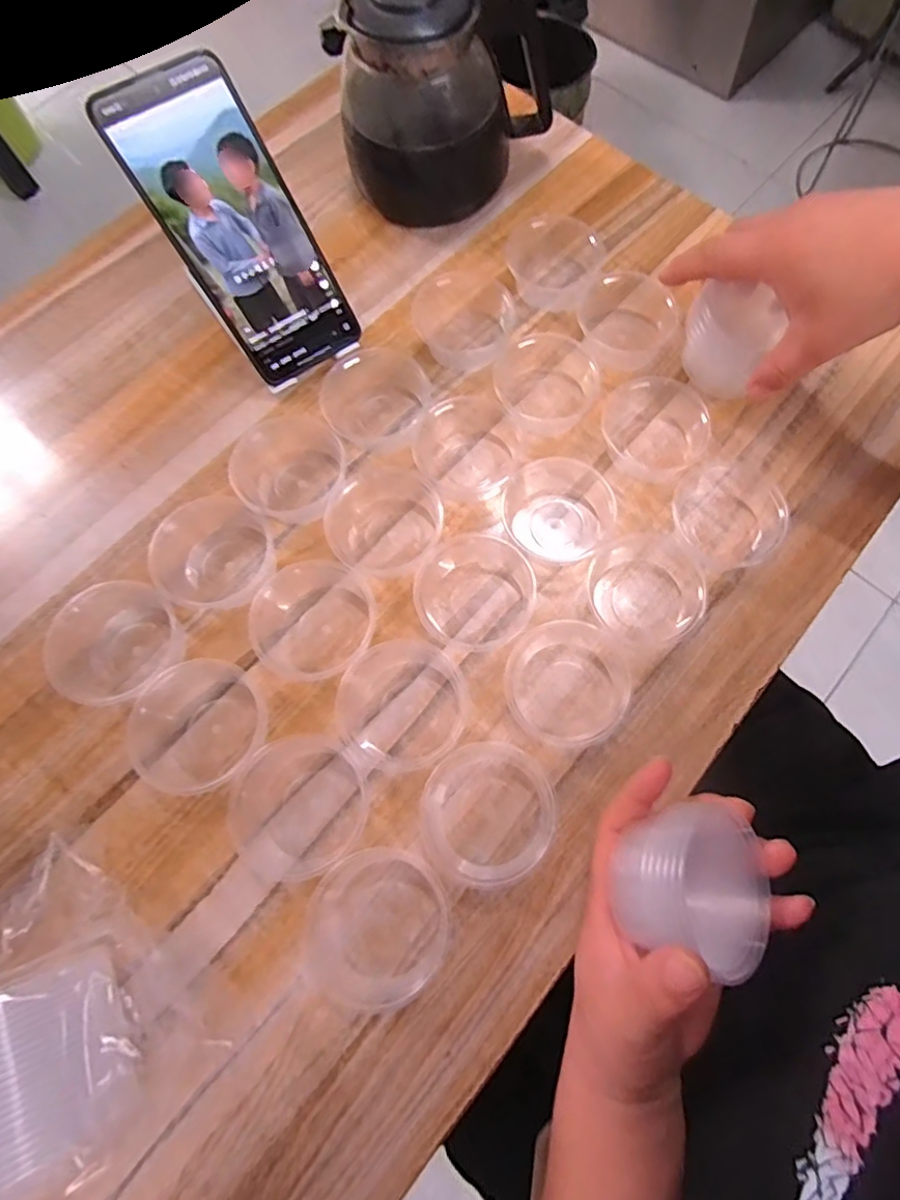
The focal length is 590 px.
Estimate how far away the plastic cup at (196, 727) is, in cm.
32.8
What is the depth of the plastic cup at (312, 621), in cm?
34.7
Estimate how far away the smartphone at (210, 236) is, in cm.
36.5
